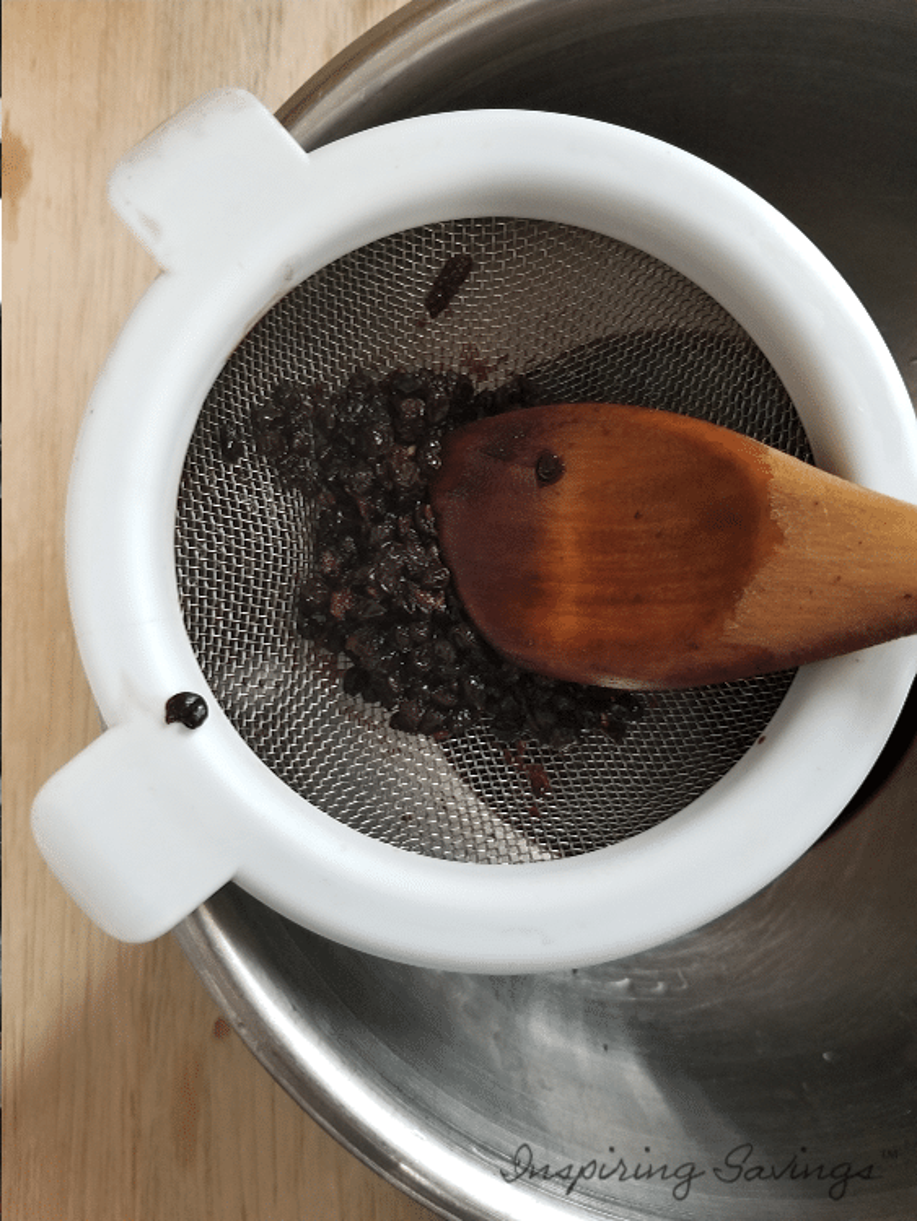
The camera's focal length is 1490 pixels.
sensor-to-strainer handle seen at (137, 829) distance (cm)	26.1
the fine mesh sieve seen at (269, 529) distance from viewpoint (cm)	30.3
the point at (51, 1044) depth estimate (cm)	34.5
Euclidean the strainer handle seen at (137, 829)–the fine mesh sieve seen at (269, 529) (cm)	7.1
